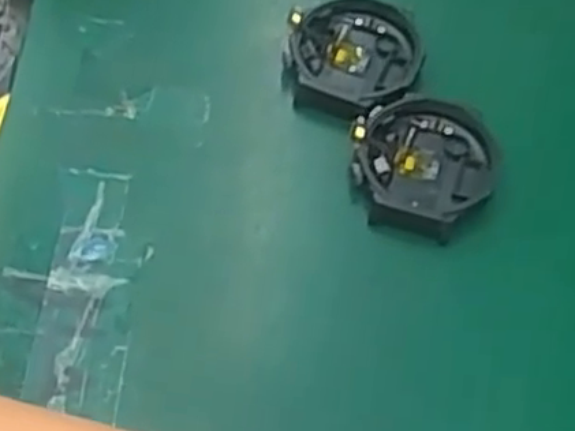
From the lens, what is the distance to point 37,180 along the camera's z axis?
0.31 metres

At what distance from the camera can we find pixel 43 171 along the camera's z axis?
0.31 meters

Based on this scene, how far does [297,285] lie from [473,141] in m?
0.08

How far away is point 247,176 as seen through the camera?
1.047 ft

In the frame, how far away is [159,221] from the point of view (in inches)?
12.07

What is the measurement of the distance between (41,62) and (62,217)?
70 mm

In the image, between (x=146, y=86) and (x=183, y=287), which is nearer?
(x=183, y=287)

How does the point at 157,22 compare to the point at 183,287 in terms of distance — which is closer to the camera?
the point at 183,287

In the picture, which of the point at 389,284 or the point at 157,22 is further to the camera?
the point at 157,22

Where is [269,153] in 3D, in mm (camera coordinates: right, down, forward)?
(-8, -22, 326)

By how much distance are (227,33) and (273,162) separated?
0.06m

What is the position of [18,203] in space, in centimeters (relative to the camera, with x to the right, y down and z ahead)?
(-9.4, -0.4, 30.5)

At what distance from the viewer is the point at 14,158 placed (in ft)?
1.03

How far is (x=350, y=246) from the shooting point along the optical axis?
312 millimetres

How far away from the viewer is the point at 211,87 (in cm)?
33.8

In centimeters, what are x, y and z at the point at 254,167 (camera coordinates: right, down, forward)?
(-1.3, -1.7, 32.2)

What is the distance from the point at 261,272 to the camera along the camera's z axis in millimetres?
305

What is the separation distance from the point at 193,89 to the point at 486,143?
108 mm

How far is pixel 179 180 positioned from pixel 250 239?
0.03 metres

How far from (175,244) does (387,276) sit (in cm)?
7.3

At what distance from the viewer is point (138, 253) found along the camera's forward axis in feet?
0.98
